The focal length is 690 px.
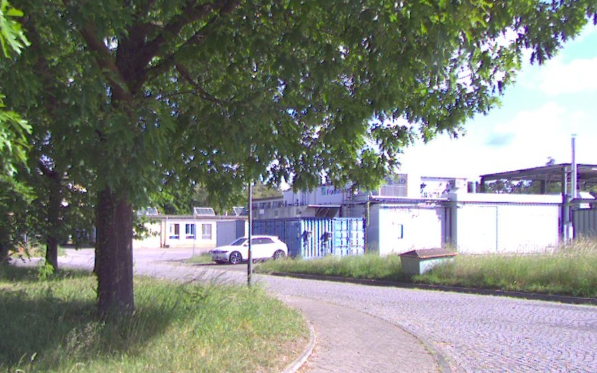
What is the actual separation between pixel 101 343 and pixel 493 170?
62502 millimetres

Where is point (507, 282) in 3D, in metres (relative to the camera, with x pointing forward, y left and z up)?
(21.55, -5.88, -2.73)

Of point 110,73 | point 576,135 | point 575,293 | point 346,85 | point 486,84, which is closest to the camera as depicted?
point 110,73

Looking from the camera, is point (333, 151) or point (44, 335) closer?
point (44, 335)

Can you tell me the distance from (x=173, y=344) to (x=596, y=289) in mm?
14748

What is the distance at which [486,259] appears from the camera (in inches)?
922

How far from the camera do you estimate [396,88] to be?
7511mm

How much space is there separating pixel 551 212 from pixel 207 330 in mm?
49536

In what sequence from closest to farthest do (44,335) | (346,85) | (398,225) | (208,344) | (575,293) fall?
(44,335)
(208,344)
(346,85)
(575,293)
(398,225)

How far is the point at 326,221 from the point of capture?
43.6m

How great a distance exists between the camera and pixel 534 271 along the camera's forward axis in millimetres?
21646

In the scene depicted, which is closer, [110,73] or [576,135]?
[110,73]

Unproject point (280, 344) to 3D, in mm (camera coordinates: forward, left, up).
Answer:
(8384, 231, -1840)

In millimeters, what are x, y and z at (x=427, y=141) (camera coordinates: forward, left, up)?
(10051, -1687, 568)

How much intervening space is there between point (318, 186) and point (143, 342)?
278 cm

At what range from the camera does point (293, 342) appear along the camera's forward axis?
28.8ft

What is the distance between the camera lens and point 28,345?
21.7 feet

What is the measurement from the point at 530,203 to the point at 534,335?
1675 inches

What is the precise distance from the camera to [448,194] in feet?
161

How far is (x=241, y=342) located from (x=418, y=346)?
2.58 meters

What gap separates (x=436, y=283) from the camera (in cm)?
2350

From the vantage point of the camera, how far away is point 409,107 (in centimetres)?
857

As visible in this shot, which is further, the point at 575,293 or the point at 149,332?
the point at 575,293
